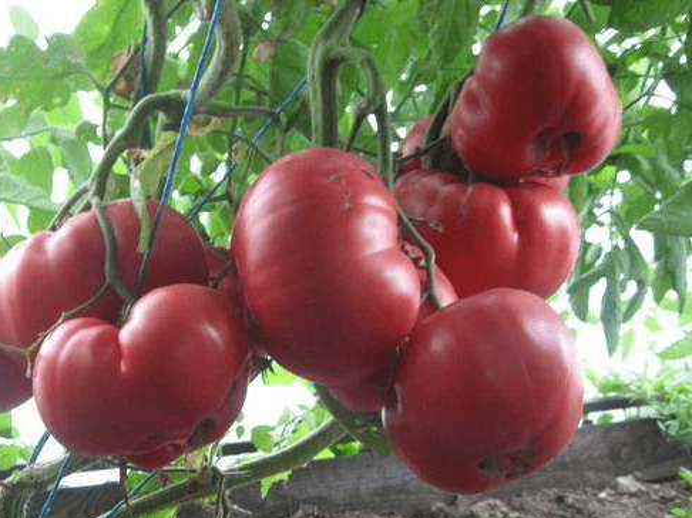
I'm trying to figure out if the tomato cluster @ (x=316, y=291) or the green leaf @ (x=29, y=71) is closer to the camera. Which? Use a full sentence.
Of the tomato cluster @ (x=316, y=291) and the green leaf @ (x=29, y=71), the camera is closer to the tomato cluster.
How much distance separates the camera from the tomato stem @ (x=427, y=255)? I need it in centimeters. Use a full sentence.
Along the camera's viewing axis, the tomato stem @ (x=427, y=255) is 60.7 centimeters out.
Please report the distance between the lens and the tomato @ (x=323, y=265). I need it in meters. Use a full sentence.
The z-distance from the camera to the tomato @ (x=323, y=265) is 0.565 meters.
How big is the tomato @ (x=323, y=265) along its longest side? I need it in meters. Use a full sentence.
The true length of the tomato @ (x=323, y=265), not its pixel size, is 0.109 meters.
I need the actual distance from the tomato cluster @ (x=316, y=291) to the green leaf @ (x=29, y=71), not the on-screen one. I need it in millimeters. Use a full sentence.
The segment joining the tomato cluster @ (x=316, y=291) and the green leaf @ (x=29, y=71) has a length of 348 millimeters.
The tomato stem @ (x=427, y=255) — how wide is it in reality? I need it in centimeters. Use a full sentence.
The tomato stem @ (x=427, y=255) is approximately 0.5 centimeters in width.
